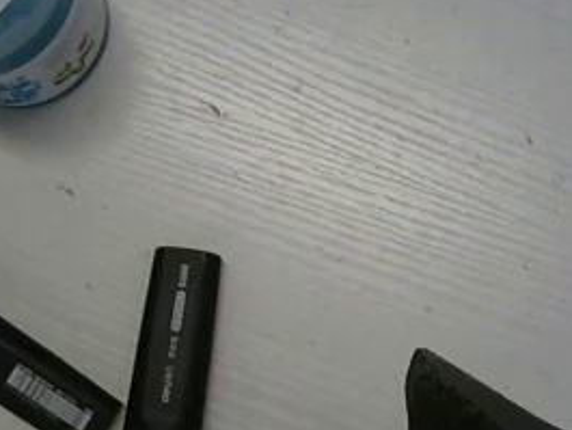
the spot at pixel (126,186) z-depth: 12 in.
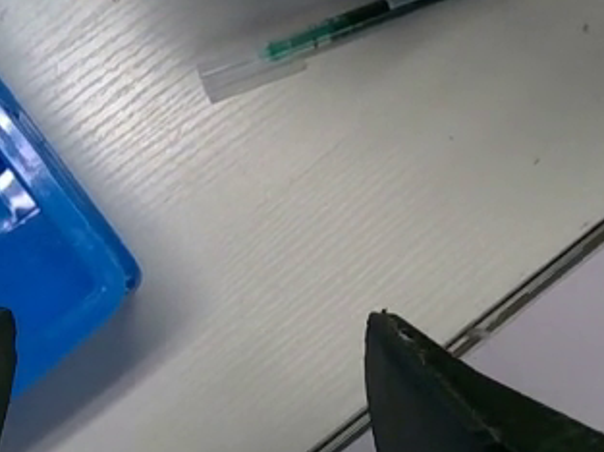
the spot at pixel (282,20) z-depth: 13 in.
